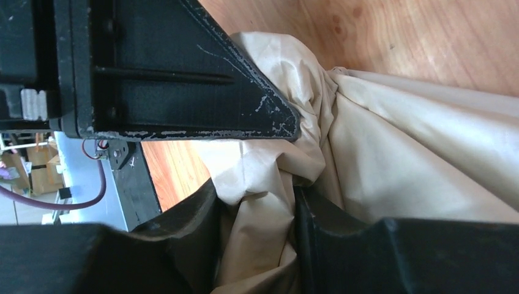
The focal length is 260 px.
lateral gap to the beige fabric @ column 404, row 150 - 64 mm to the right
